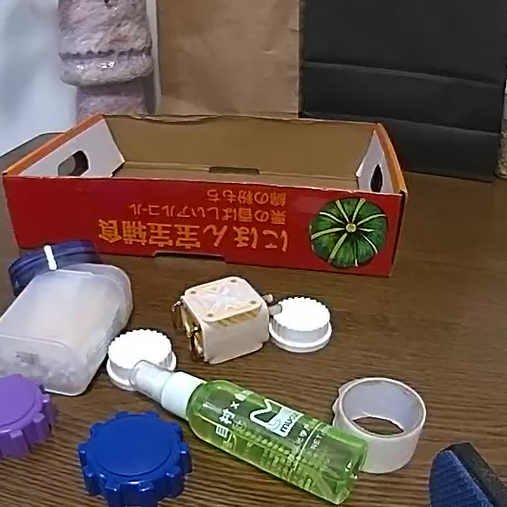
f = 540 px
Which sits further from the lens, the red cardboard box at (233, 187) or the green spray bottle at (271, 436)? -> red cardboard box
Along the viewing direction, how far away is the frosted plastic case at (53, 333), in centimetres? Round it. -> 29
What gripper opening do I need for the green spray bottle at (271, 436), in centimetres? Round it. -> 3
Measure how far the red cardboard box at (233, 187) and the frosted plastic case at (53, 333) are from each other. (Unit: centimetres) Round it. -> 17
